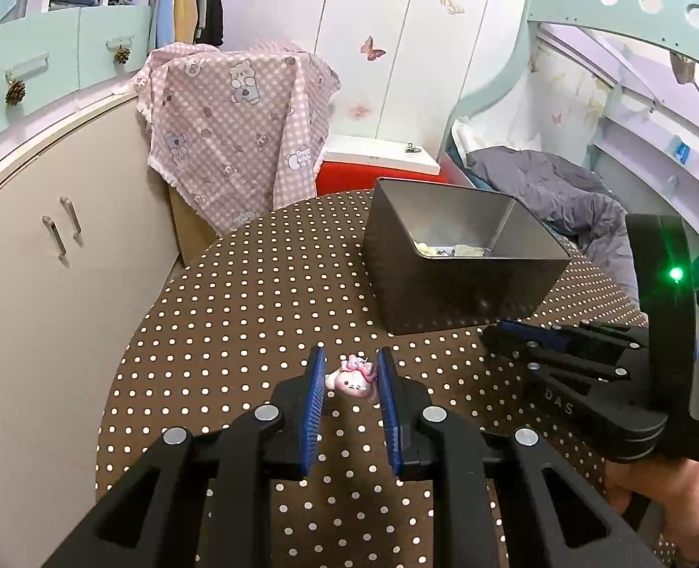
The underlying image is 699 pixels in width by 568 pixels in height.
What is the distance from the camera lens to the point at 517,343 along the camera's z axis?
17.2cm

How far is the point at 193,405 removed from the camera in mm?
140

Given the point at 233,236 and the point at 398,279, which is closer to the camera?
the point at 398,279

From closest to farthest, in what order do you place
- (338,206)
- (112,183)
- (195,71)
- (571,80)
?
(338,206)
(112,183)
(195,71)
(571,80)

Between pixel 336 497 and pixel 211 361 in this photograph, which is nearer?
pixel 336 497

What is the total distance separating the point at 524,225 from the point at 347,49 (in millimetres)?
1422

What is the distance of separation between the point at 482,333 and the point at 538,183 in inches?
49.22

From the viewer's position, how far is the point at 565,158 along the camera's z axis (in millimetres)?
1535

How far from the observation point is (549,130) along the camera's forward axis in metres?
1.418

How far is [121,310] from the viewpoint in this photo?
2.231 feet

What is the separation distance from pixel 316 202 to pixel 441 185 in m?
0.133

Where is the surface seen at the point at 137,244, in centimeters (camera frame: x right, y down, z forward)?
(-63.7, -11.7, 74.6)

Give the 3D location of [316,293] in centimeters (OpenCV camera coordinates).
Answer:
(-2.4, 0.7, 21.4)

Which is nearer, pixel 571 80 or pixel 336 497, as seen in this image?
pixel 336 497

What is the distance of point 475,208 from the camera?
0.242 metres

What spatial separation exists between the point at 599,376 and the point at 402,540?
0.124 m

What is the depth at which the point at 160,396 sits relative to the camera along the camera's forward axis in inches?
5.42

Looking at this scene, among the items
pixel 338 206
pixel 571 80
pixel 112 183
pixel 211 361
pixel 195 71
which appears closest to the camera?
pixel 211 361

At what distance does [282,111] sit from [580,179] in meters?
1.433

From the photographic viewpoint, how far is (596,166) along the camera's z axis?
1.502 metres

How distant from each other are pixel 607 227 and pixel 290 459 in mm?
1203

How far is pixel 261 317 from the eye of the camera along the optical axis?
19.1 cm

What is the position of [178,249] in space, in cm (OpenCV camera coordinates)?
(-68.1, -13.6, 107.2)
